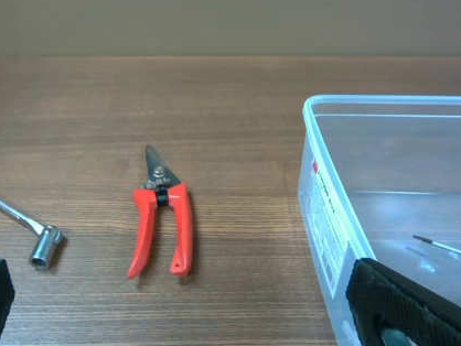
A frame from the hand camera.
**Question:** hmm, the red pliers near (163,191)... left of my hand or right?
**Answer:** For the red pliers near (163,191), it's left.

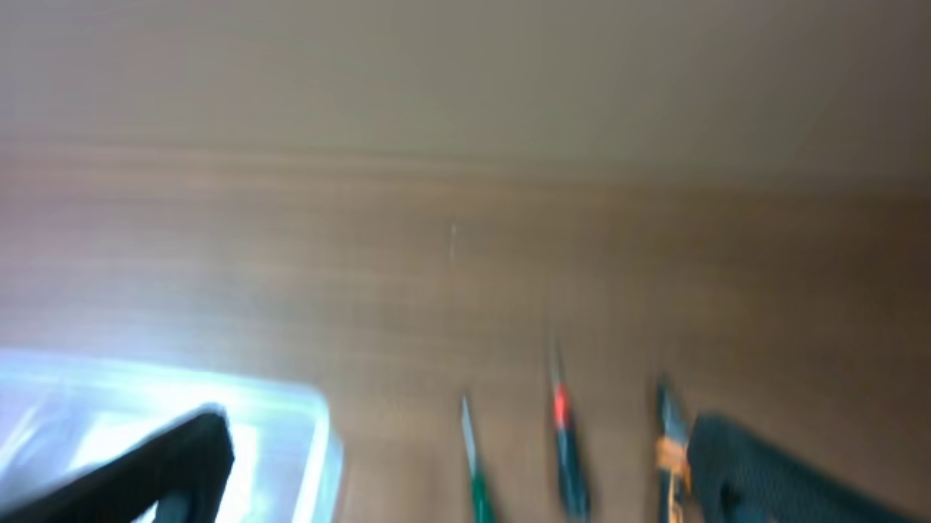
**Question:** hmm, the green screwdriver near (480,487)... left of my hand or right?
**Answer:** For the green screwdriver near (480,487), it's right.

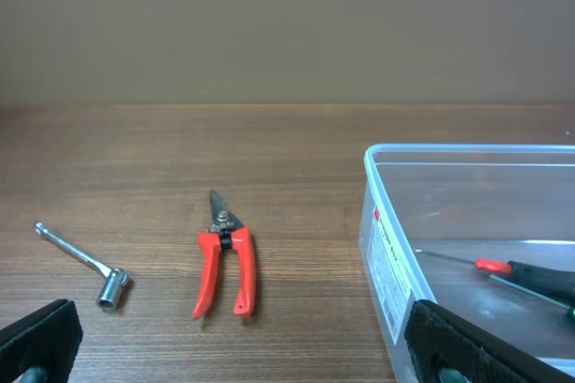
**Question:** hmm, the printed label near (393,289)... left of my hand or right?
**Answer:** For the printed label near (393,289), it's right.

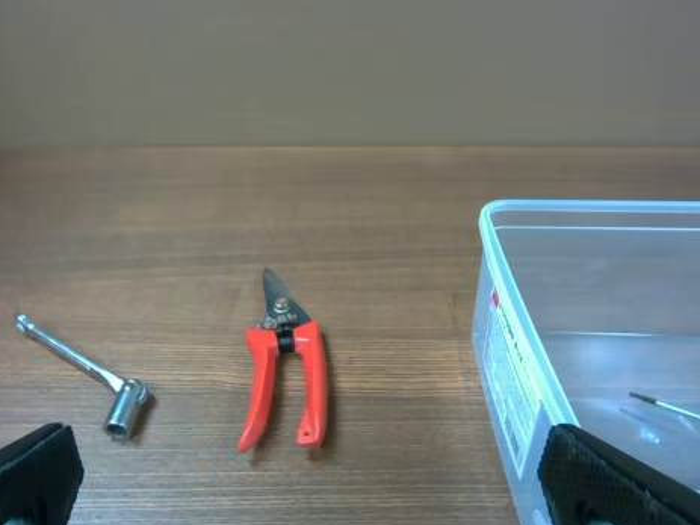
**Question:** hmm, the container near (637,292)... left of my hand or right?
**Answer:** For the container near (637,292), it's right.

